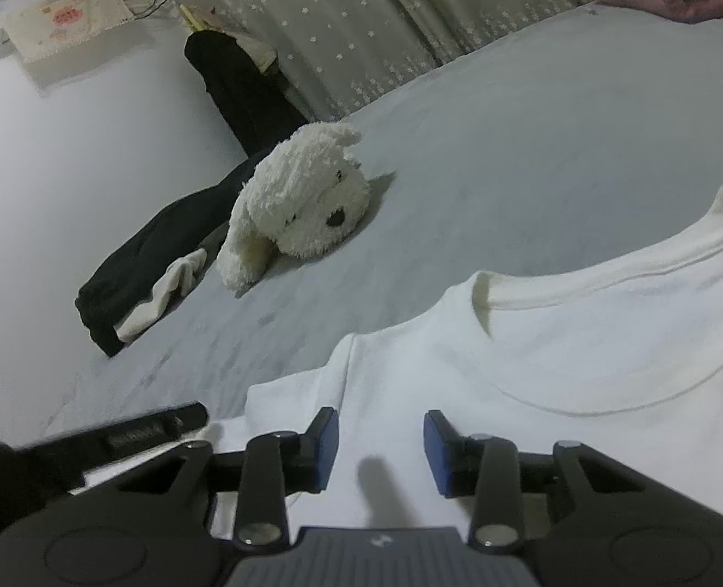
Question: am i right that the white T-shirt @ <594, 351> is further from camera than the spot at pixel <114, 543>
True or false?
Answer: True.

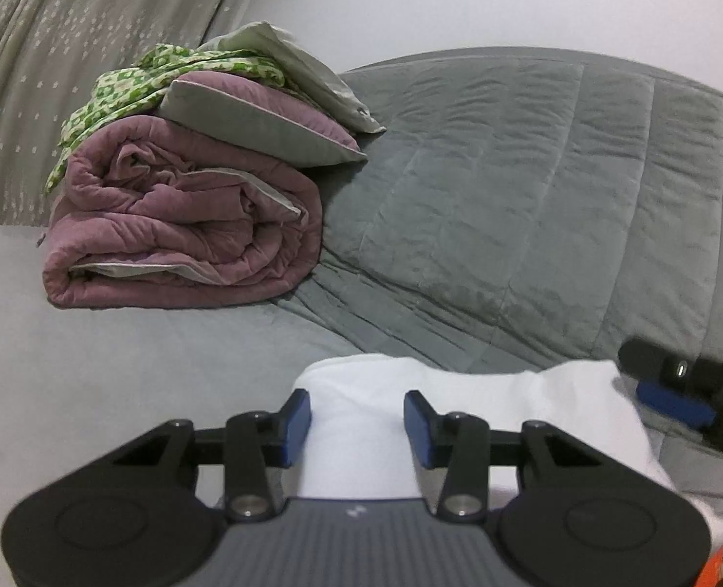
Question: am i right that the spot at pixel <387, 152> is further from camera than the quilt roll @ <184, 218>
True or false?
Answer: True.

